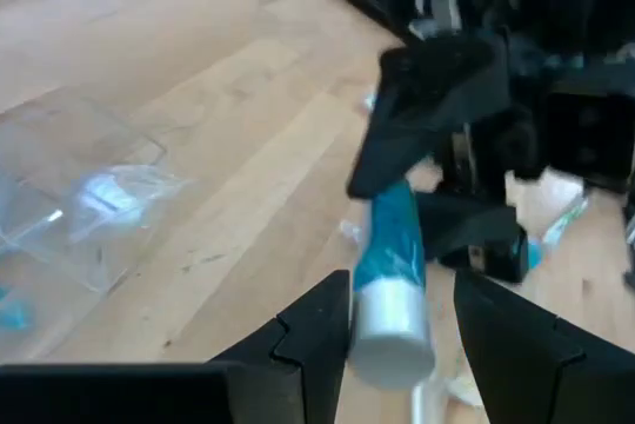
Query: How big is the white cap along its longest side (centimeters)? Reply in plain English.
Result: A ruler laid along the white cap would read about 2.9 cm.
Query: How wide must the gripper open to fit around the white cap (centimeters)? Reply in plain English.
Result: A gripper closing on the white cap needs an opening of about 1.9 cm.
